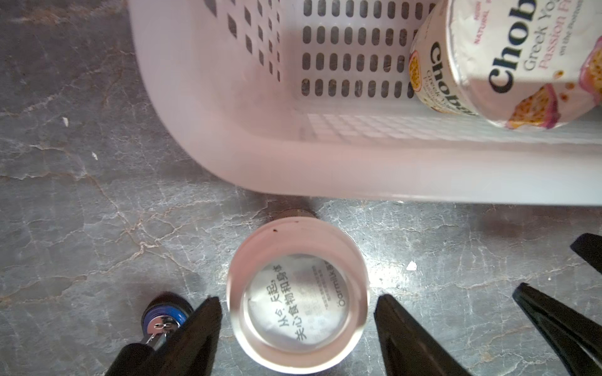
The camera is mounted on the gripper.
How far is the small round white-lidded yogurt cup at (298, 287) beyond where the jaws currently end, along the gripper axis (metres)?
0.006 m

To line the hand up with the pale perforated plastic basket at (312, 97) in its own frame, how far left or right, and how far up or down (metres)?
right 0.010 m, up 0.073 m

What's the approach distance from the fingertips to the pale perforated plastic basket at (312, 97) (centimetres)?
10.1 cm

